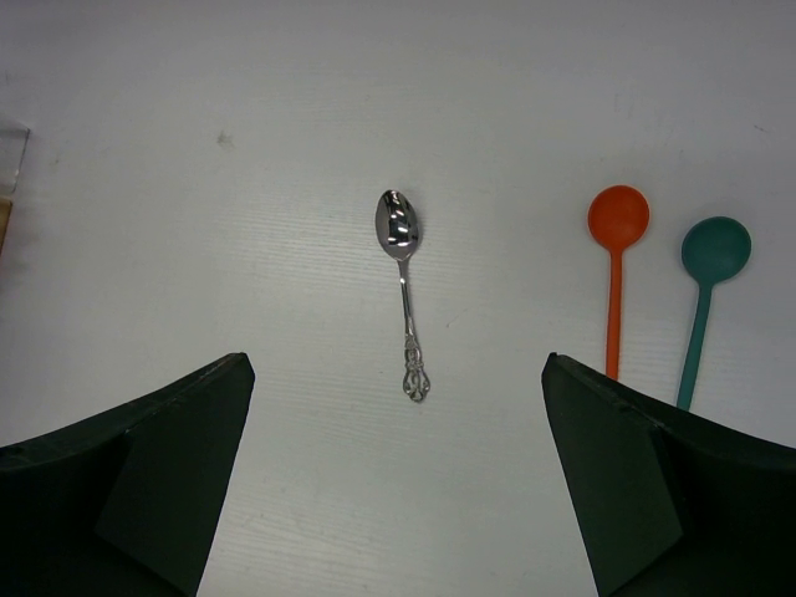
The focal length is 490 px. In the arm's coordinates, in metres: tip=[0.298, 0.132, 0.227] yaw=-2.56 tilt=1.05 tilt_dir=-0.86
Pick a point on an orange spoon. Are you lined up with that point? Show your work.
Orange spoon: pixel (615, 268)
Spot straight below the gripper: (465, 378)
Error right in the picture ≈ 0.108 m
Error up in the picture ≈ 0.077 m
Picture right, in the arm's axes = (cos(yaw), sin(yaw)) = (cos(-2.56), sin(-2.56)) = (-0.836, -0.549)
Picture up, in the arm's axes = (-sin(yaw), cos(yaw)) = (0.549, -0.836)
Move = error right * picture right + error up * picture up = 0.108 * (-0.836, -0.549) + 0.077 * (0.549, -0.836) = (-0.048, -0.124) m
Target = tip + move = (0.298, 0.132) + (-0.048, -0.124) = (0.250, 0.008) m
Length of the move = sqrt((-0.048)^2 + (-0.124)^2) = 0.133 m
Lined up (within 0.02 m)? 0.133 >= 0.02, so no
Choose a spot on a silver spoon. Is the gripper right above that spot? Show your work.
Silver spoon: pixel (402, 268)
Spot straight below the gripper: (465, 378)
Error right in the picture ≈ -0.048 m
Error up in the picture ≈ 0.087 m
Picture right, in the arm's axes = (cos(yaw), sin(yaw)) = (cos(-2.56), sin(-2.56)) = (-0.836, -0.549)
Picture up, in the arm's axes = (-sin(yaw), cos(yaw)) = (0.549, -0.836)
Move = error right * picture right + error up * picture up = -0.048 * (-0.836, -0.549) + 0.087 * (0.549, -0.836) = (0.088, -0.046) m
Target = tip + move = (0.298, 0.132) + (0.088, -0.046) = (0.386, 0.086) m
Length of the move = sqrt(0.088^2 + (-0.046)^2) = 0.099 m
Lined up (within 0.02 m)? 0.099 >= 0.02, so no
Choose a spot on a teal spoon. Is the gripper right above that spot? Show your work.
Teal spoon: pixel (707, 286)
Spot straight below the gripper: (465, 378)
Error right in the picture ≈ 0.166 m
Error up in the picture ≈ 0.061 m
Picture right, in the arm's axes = (cos(yaw), sin(yaw)) = (cos(-2.56), sin(-2.56)) = (-0.836, -0.549)
Picture up, in the arm's axes = (-sin(yaw), cos(yaw)) = (0.549, -0.836)
Move = error right * picture right + error up * picture up = 0.166 * (-0.836, -0.549) + 0.061 * (0.549, -0.836) = (-0.105, -0.142) m
Target = tip + move = (0.298, 0.132) + (-0.105, -0.142) = (0.193, -0.010) m
Length of the move = sqrt((-0.105)^2 + (-0.142)^2) = 0.177 m
Lined up (within 0.02 m)? 0.177 >= 0.02, so no
